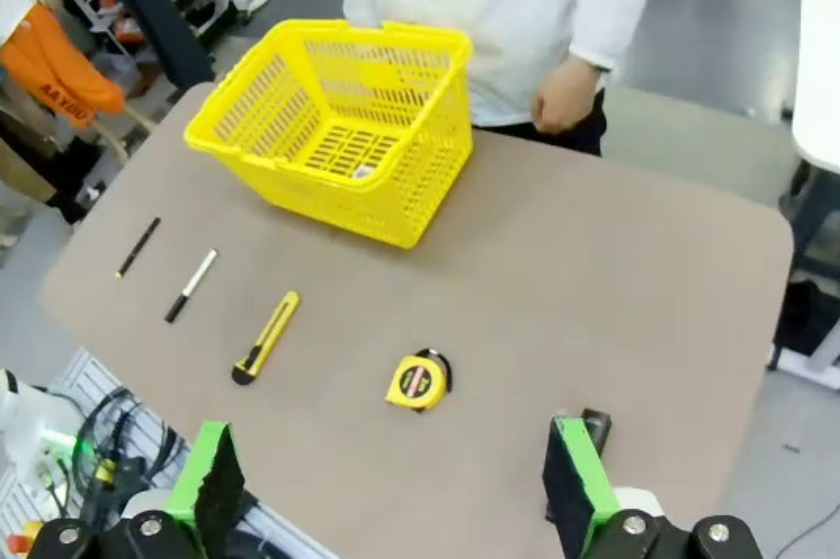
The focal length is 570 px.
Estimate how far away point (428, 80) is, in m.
0.75
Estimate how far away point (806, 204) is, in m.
1.19
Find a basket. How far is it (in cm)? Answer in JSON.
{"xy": [340, 119], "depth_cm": 93.1}
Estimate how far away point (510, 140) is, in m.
0.80
